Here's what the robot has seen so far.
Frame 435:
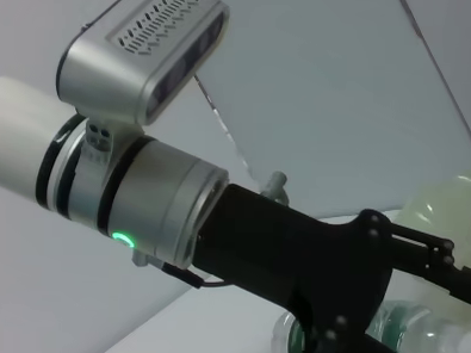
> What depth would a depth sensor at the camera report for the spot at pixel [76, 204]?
0.377 metres
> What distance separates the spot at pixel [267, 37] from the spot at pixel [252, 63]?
0.059 metres
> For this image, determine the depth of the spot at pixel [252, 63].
0.864 metres
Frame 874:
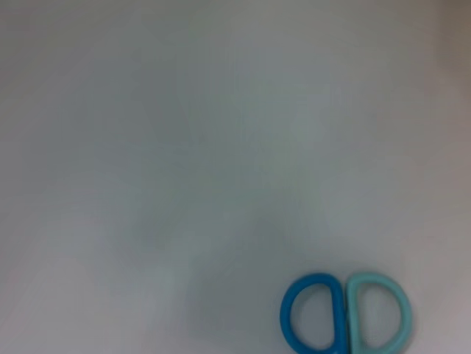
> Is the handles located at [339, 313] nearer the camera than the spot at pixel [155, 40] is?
yes
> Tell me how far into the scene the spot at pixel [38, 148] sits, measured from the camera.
0.203 metres
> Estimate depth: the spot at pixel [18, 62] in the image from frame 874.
0.209 metres
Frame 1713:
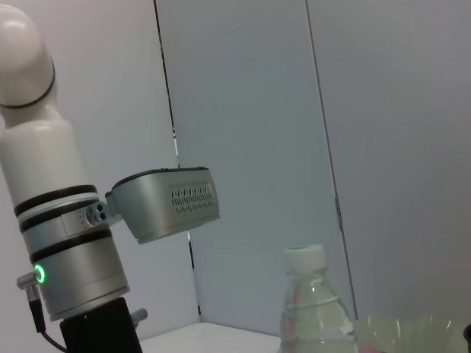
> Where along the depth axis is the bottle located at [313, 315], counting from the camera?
0.345 metres
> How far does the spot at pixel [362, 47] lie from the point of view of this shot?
0.584 metres
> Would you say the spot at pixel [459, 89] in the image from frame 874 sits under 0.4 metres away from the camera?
yes
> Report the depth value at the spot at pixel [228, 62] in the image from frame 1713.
0.802 metres
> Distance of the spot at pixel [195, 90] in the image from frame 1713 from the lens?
0.889 metres
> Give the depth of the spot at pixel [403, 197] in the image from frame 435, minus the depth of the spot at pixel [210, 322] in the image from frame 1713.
-0.143 metres
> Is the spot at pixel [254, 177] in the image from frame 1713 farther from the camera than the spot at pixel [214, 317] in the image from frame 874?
yes
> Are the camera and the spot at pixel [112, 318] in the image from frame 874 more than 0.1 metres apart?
yes
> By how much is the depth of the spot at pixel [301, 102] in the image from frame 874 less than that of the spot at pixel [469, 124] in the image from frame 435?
0.445 metres
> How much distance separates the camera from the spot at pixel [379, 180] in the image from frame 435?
0.790 metres
